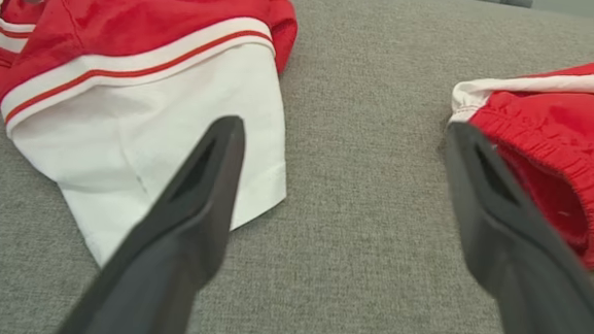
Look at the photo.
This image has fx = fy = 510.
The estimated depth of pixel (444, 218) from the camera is 10.1 inches.
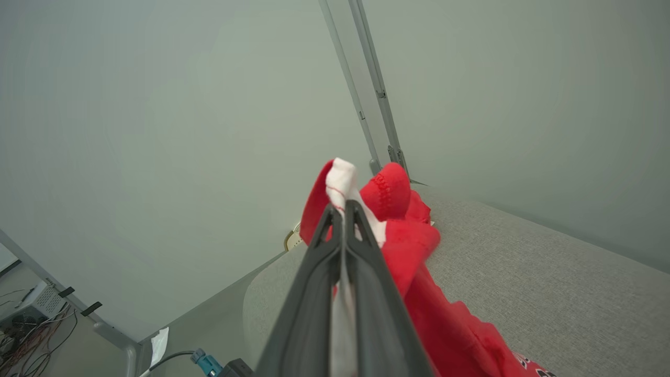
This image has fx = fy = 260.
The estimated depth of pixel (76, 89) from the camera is 21.7 inches.
